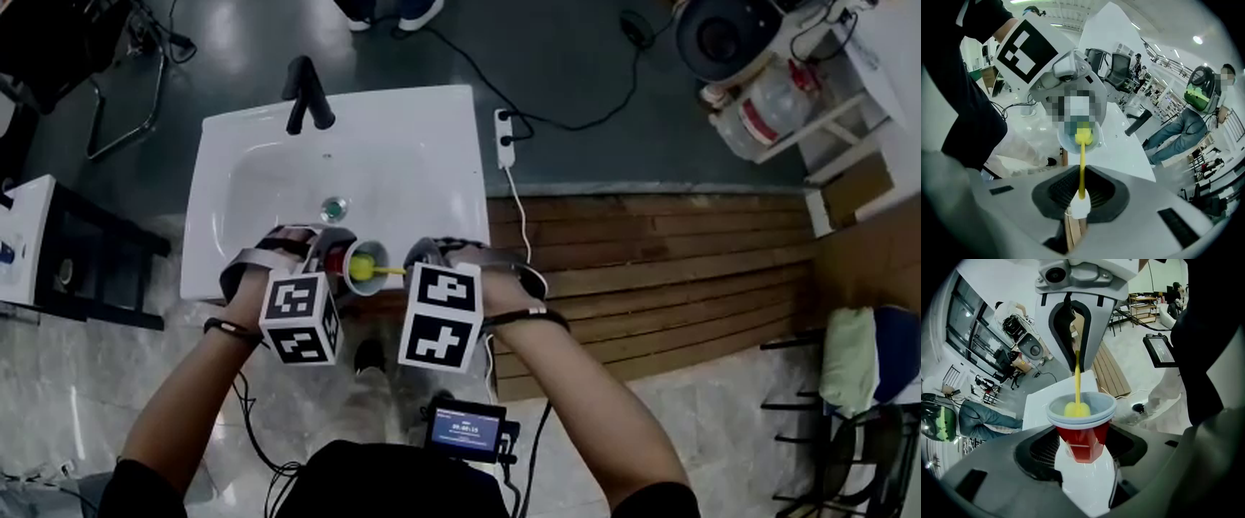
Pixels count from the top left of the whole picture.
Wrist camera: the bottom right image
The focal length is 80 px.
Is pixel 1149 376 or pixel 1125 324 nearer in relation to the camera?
pixel 1149 376

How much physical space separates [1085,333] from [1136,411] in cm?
100.0

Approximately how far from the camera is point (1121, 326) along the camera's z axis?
1.647 metres

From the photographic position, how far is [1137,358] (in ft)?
3.579

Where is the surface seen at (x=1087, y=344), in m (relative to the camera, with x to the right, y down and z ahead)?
(0.007, -0.054, 0.089)

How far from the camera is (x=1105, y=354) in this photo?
125.5 centimetres

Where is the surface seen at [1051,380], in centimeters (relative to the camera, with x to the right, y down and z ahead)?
(-50.3, -10.1, 121.1)

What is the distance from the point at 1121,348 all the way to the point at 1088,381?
1466mm

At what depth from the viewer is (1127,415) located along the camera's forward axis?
81.1 centimetres

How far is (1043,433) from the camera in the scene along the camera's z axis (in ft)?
0.186

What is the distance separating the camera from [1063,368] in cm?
122.2

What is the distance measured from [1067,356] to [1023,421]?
0.432m

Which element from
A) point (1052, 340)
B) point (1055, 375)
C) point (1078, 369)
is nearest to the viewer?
point (1052, 340)

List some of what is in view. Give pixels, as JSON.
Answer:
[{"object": "slim yellow brush", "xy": [1077, 408]}, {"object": "red cup", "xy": [1083, 437]}]

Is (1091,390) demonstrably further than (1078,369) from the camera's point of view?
Yes

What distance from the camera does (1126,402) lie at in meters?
0.880

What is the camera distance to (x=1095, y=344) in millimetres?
89

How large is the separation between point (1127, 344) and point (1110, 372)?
867 millimetres
